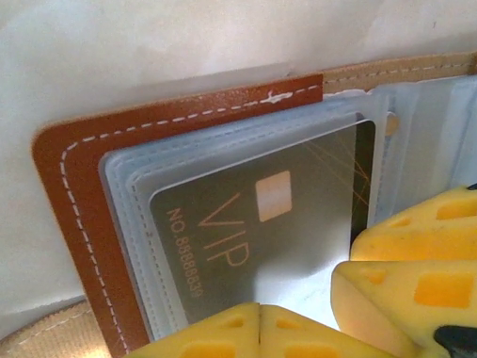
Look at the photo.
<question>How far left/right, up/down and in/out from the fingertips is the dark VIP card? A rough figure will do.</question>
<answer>Right 0 cm, up 3 cm and forward 0 cm</answer>
